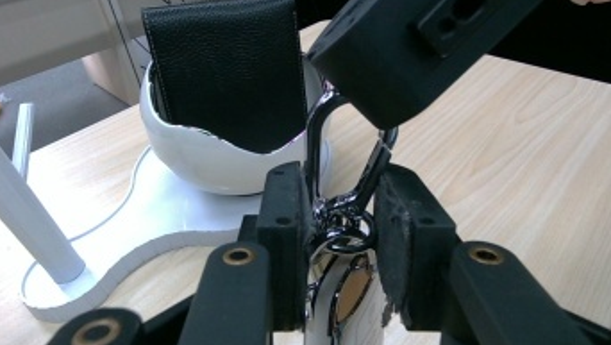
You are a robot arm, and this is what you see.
Estimate how far from the lens the white tag seen at [334, 335] is. I need it in cm. Number only. 9.0
Work out how much farther pixel [517, 77] lies from the camera than pixel [161, 174] does. I need it in cm. Number only. 11.2
What is the distance between the camera and pixel [361, 138]? I need it in cm. Number only. 35.9
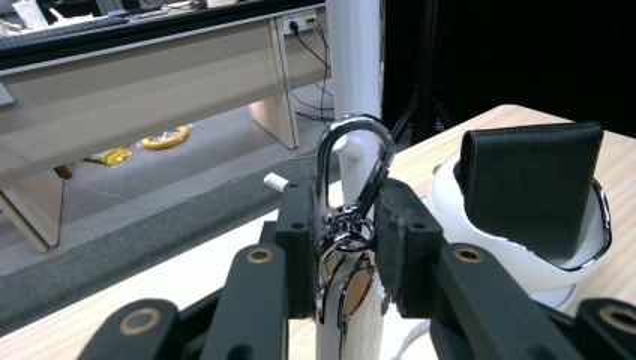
Estimate how far from the lens the silver carabiner keychain seen at [353, 159] is. I need it in cm. Number only. 13.2
Work out how much farther pixel [111, 132] lies from the camera than pixel [482, 156] does. I need it in cm. Number only. 97.1
What is the distance between the camera and pixel [440, 288]? I need it in cm. Number only. 7.1
